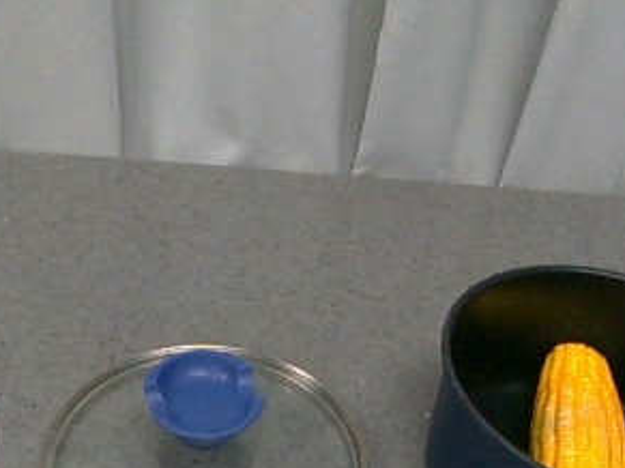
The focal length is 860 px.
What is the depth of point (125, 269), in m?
0.600
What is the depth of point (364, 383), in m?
0.519
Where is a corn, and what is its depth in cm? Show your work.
Location: (578, 441)
Edge pixels: (533, 421), (623, 421)
Size in the image = 623 - 533 = 90 px
True size ~ 4.4 cm
Depth = focal length * true size / size in the image = 860 * 4.4 / 90 = 42.0 cm
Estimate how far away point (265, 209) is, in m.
0.680
